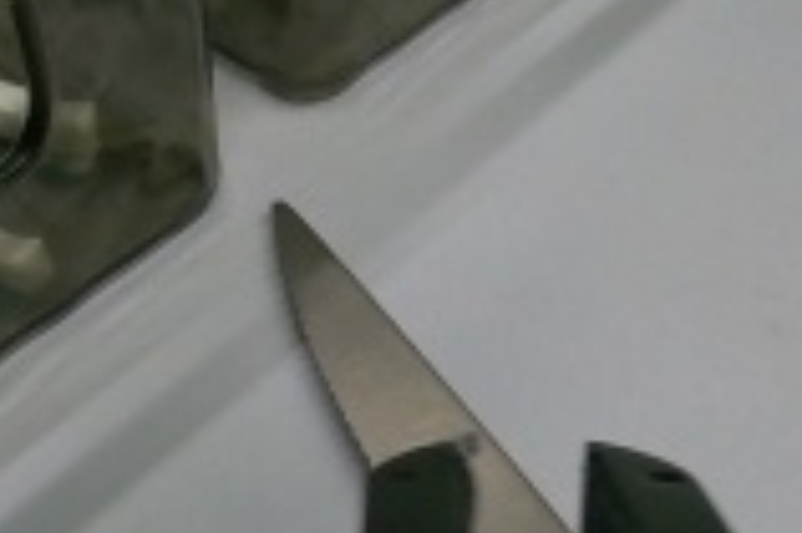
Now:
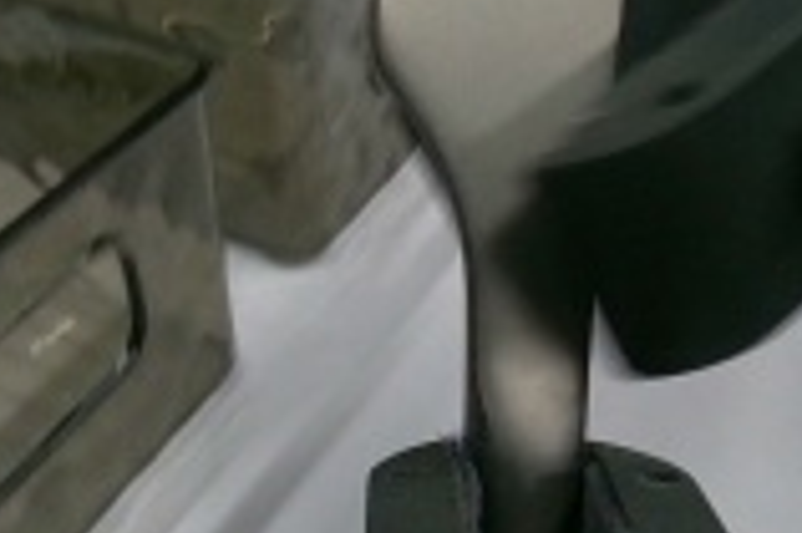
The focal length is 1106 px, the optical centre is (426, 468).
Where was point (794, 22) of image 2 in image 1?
moved
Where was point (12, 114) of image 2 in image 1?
out of view
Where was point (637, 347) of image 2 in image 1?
moved
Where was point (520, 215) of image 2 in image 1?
moved
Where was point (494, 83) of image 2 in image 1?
out of view
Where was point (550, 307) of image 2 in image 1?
moved
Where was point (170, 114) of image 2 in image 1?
out of view
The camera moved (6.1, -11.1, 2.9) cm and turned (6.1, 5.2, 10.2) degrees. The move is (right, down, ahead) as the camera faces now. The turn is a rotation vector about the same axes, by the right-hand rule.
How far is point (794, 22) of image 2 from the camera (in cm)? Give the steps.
In image 1: it moved, so can't triangulate
Depth by eye ~ 8.0 cm
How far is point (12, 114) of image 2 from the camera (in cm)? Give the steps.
In image 1: out of view, so can't triangulate
Depth by eye ~ 24.2 cm
